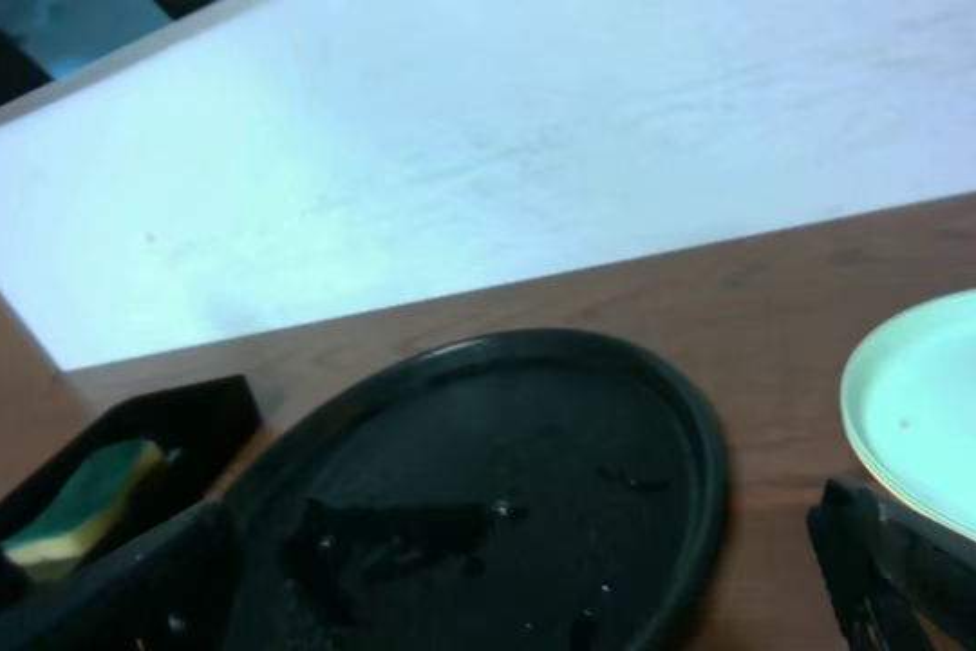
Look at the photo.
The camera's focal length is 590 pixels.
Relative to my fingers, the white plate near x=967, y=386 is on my right.
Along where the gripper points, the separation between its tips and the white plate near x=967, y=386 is twenty centimetres.
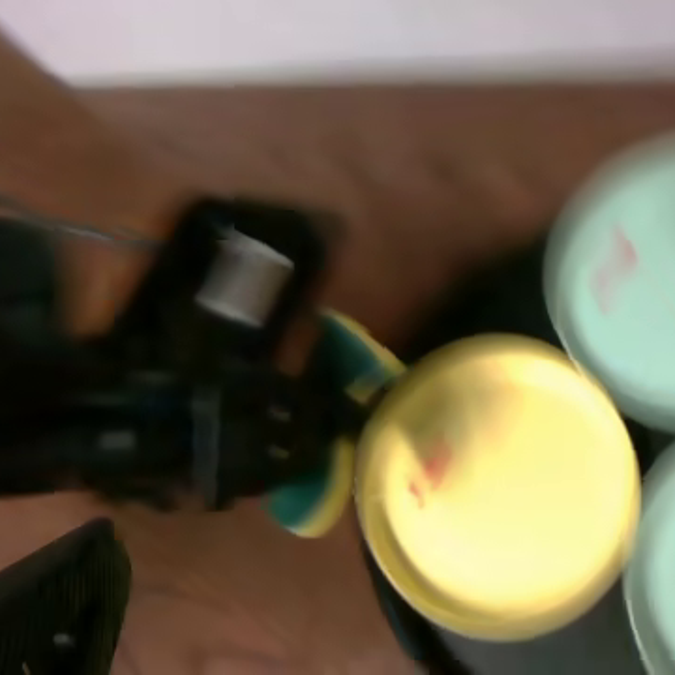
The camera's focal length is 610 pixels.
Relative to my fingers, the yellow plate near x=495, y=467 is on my right.
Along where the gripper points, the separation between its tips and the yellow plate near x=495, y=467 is twenty-six centimetres.
